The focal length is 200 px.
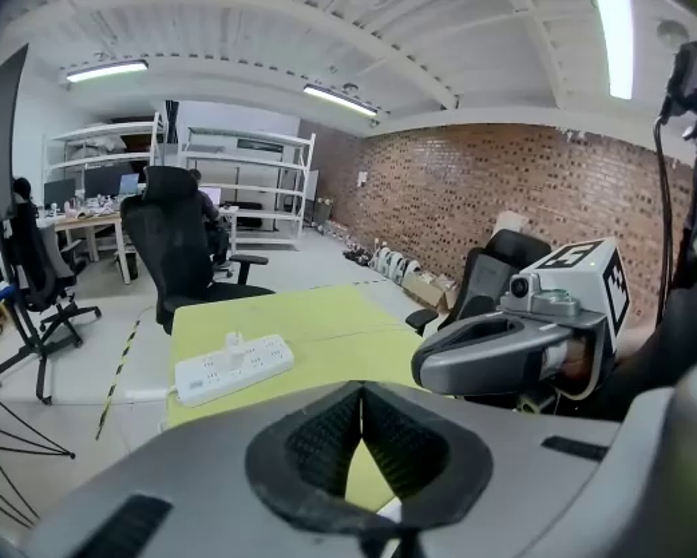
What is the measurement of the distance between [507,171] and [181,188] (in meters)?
2.856

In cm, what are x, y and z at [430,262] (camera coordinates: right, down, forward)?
(117.0, -23.6, 276.9)

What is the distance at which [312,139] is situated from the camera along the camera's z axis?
2835 mm

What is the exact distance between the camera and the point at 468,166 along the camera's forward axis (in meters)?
2.138

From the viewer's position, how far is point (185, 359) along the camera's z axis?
1.122ft

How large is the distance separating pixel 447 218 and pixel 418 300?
1168mm

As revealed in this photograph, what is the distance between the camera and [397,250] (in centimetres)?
327.8

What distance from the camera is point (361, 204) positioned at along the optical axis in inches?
158.51

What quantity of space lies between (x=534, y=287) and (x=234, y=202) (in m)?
4.755

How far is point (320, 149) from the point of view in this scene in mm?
5572

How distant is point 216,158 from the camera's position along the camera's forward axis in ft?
8.025

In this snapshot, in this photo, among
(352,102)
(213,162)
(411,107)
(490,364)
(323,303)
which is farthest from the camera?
(213,162)

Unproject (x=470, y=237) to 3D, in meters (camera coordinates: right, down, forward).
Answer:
(1.495, -0.522, 2.235)

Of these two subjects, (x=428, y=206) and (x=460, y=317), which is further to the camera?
(x=428, y=206)

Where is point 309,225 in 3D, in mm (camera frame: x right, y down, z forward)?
(-1075, -1483, 5472)

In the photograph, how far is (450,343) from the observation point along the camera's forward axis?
12.6 cm

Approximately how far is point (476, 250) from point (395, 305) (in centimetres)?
142.5

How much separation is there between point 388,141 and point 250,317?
3945mm

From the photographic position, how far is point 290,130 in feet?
16.465

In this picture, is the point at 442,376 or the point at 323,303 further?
the point at 323,303

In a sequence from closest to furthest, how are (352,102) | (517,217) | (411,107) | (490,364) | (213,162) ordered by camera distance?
(490,364)
(517,217)
(352,102)
(411,107)
(213,162)

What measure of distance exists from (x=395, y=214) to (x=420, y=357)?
3.441 m

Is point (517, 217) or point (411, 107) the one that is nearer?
point (517, 217)
